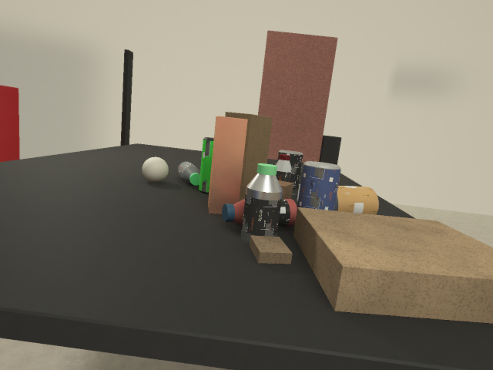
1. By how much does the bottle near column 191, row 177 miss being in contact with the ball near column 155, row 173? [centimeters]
about 3.6 cm
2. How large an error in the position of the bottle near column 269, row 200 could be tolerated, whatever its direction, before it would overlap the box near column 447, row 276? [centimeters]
about 3.4 cm
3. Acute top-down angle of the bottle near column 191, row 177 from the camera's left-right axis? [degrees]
about 70°
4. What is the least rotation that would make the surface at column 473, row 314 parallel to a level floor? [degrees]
about 90°
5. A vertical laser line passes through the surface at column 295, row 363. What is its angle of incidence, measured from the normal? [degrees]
about 90°
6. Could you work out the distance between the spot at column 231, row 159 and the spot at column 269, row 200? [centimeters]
about 16.2 cm
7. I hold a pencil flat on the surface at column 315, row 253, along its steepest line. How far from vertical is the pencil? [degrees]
about 0°
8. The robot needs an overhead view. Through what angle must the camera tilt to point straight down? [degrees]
about 79°
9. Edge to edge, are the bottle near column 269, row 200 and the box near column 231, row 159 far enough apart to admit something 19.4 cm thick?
no
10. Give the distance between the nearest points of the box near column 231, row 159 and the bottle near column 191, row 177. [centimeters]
about 14.8 cm
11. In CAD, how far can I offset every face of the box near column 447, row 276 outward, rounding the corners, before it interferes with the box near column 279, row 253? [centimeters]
about 2.6 cm
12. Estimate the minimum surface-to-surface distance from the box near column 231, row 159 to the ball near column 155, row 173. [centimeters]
about 20.2 cm
